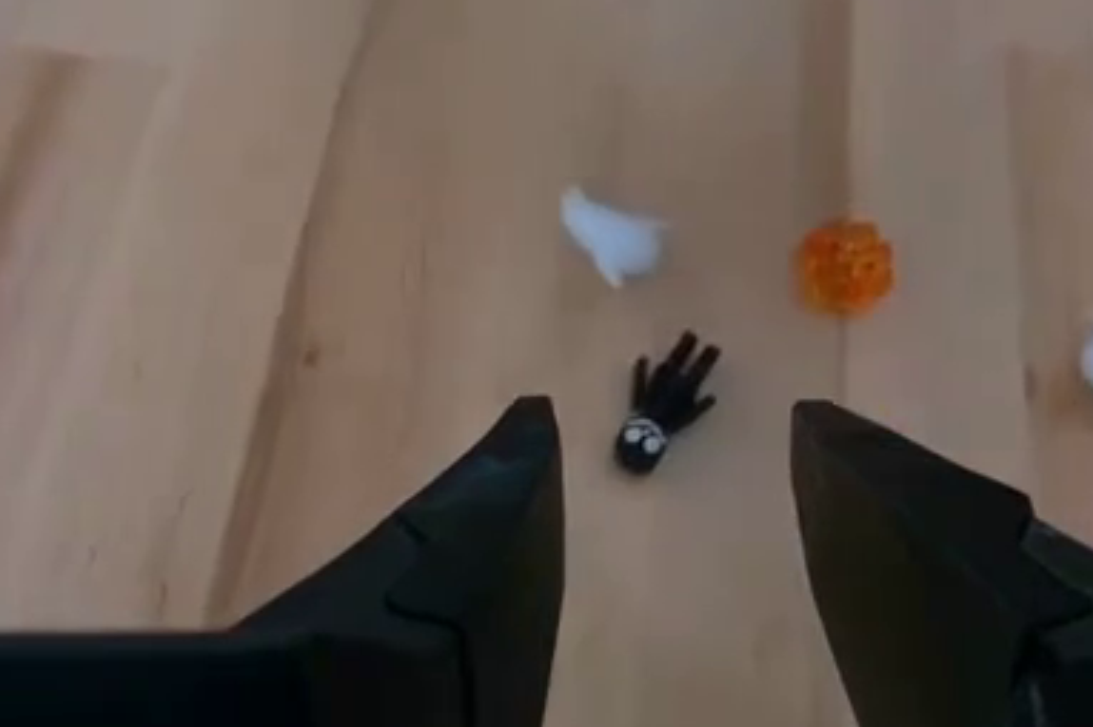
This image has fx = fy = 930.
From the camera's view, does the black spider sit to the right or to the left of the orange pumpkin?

left

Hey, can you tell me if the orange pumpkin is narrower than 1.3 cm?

no

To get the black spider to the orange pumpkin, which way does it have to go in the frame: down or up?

up

